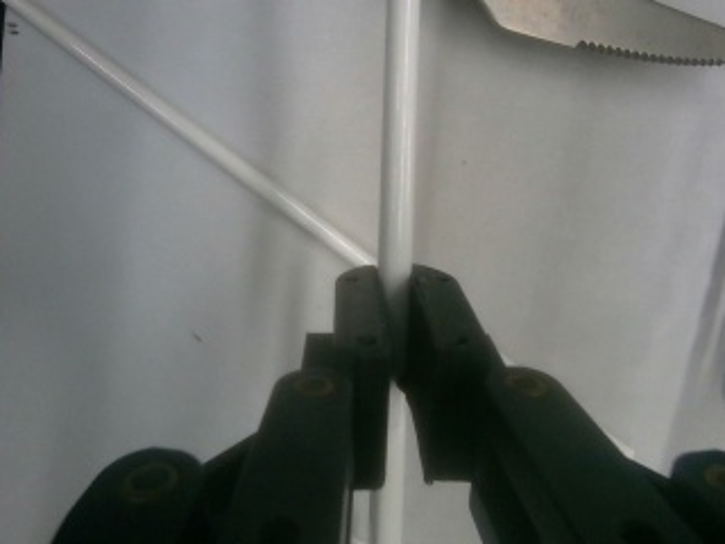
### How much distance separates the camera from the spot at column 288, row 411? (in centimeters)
Roughly 6.4 cm.

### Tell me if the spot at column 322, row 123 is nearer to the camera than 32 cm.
Yes.

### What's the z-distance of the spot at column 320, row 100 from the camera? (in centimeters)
Roughly 14.3 cm.

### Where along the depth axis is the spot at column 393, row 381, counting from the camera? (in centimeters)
Roughly 9.6 cm.

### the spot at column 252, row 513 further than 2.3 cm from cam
Yes.

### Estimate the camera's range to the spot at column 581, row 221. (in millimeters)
Roughly 173 mm.

